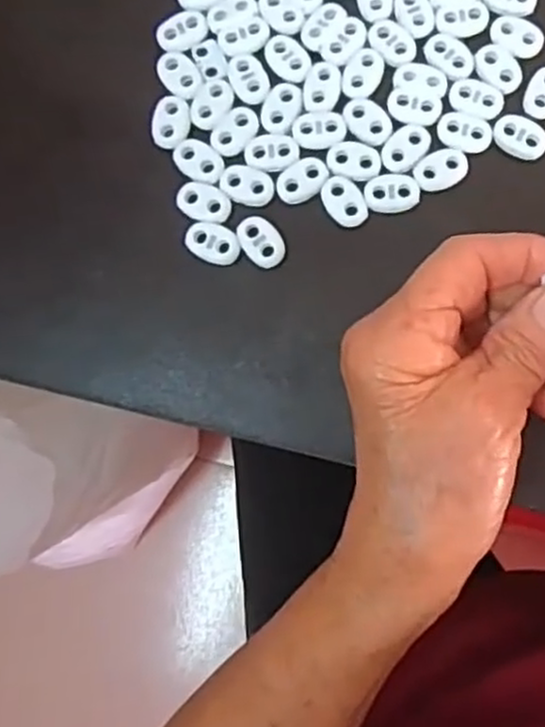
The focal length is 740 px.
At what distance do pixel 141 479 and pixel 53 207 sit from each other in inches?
14.36

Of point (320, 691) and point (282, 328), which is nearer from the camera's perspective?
point (320, 691)

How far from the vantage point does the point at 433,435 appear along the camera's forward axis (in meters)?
0.213

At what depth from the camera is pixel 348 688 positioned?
25.2 cm

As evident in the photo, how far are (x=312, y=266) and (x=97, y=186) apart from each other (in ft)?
0.316

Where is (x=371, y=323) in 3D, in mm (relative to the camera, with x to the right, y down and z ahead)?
(31, -13, 225)

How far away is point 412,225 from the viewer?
0.294 metres

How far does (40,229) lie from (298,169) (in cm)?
10.9

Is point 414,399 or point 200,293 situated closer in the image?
point 414,399

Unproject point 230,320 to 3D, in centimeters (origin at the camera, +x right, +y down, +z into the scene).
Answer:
(-1.6, -1.8, 30.3)

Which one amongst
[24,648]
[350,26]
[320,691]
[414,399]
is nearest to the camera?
[414,399]

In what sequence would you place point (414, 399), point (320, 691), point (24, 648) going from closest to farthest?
point (414, 399) → point (320, 691) → point (24, 648)

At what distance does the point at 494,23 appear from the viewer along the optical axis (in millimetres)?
291

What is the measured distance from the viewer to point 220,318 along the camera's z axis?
11.93 inches

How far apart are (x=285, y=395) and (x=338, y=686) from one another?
106 millimetres

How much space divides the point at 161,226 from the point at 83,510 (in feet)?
0.882

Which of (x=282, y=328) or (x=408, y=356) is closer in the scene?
(x=408, y=356)

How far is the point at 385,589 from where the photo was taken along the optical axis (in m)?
0.226

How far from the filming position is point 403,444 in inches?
8.51

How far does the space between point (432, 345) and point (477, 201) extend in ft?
0.335

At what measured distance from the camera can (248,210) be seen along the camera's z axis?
0.303 m

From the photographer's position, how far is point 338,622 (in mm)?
237

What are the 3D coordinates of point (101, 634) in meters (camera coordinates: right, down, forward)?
(-0.464, 0.744, 2.208)
